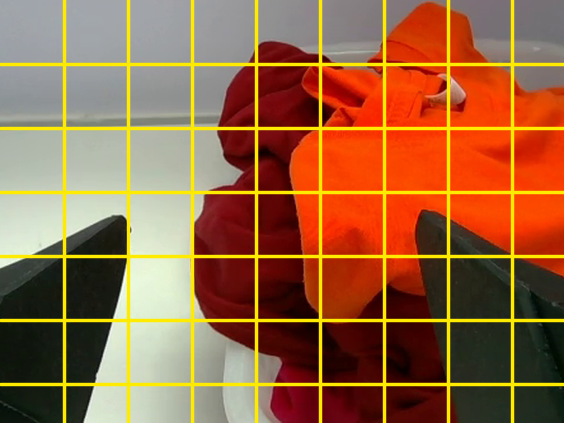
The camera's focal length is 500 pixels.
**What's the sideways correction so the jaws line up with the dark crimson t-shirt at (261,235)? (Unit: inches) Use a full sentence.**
The TCP must translate sideways to align with the dark crimson t-shirt at (261,235), by 0.3 inches left.

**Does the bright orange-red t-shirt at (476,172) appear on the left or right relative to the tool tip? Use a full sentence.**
For alignment with the bright orange-red t-shirt at (476,172), the direction of travel is right.

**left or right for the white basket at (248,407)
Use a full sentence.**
The side of the gripper that the white basket at (248,407) is on is the left.

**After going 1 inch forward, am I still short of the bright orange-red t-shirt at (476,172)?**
yes

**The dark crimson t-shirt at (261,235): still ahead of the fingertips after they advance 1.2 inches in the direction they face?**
yes

